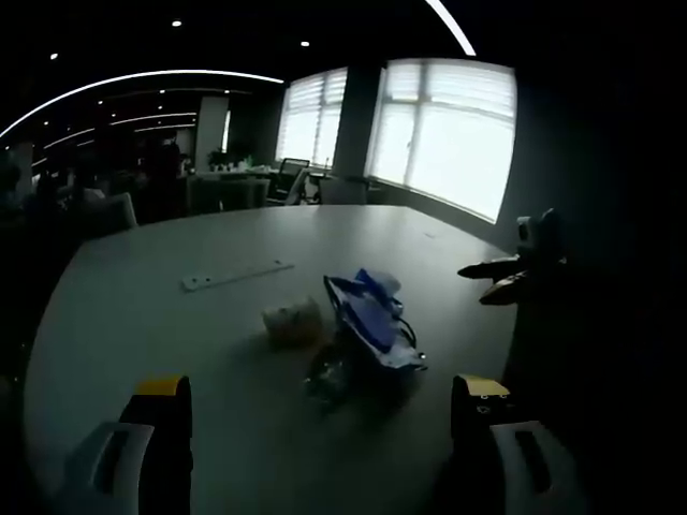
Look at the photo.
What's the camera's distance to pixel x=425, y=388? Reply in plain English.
The estimated depth of pixel x=425, y=388 from the camera is 0.31 m.
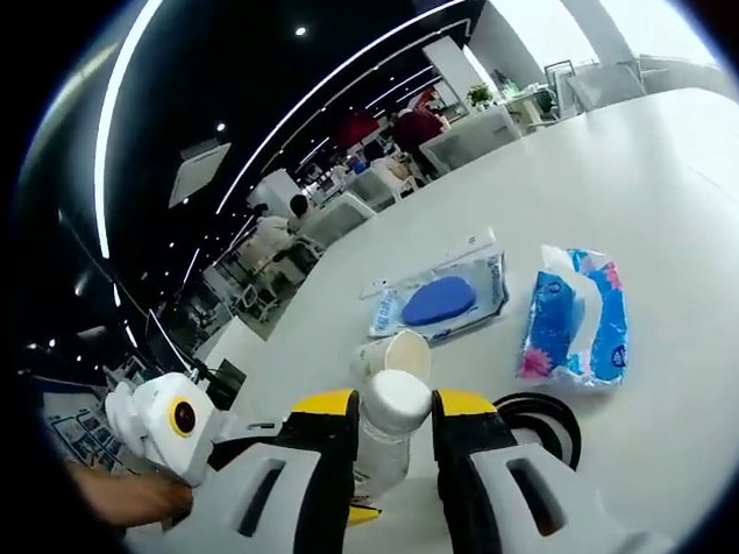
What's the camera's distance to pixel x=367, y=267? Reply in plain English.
The estimated depth of pixel x=367, y=267 from the camera is 0.67 m.
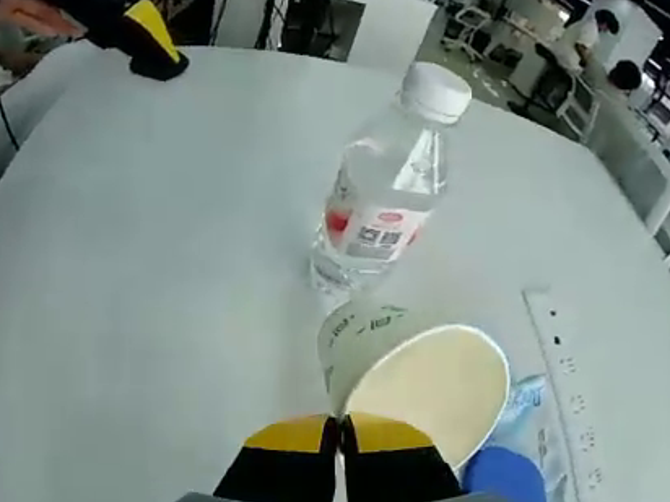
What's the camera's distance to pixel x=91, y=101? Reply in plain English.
The estimated depth of pixel x=91, y=101 from the camera is 0.34 m.
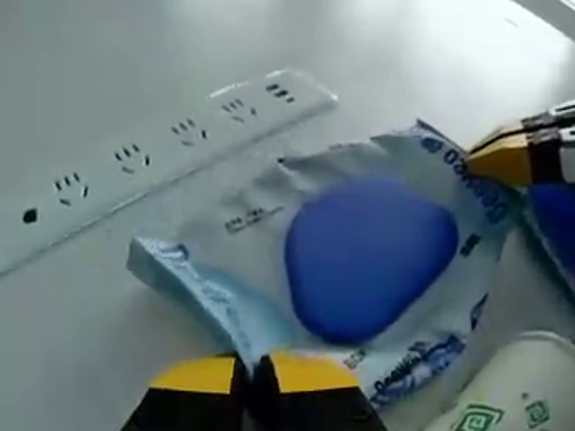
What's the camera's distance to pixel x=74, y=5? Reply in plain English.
The estimated depth of pixel x=74, y=5 from the camera is 0.36 m.
